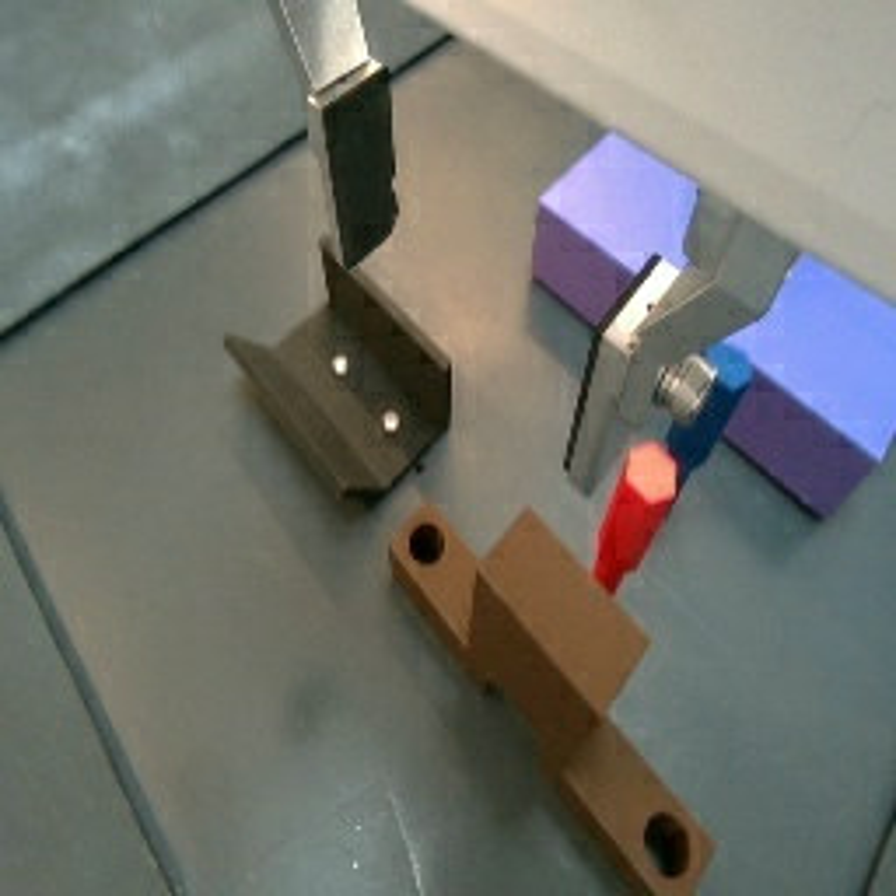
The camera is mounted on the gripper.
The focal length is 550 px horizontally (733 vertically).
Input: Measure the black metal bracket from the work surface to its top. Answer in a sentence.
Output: The black metal bracket rises 4.7 cm from the work surface.
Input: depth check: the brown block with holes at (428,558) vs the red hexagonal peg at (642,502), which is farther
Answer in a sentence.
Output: In this photo, of the brown block with holes at (428,558) and the red hexagonal peg at (642,502), the more distant one is the brown block with holes.
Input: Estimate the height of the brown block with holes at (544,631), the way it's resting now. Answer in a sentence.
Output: The brown block with holes at (544,631) rises 10.0 cm from the work surface.
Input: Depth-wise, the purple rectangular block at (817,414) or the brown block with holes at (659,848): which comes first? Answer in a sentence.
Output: Between the purple rectangular block at (817,414) and the brown block with holes at (659,848), the one closer to the camera is the brown block with holes.
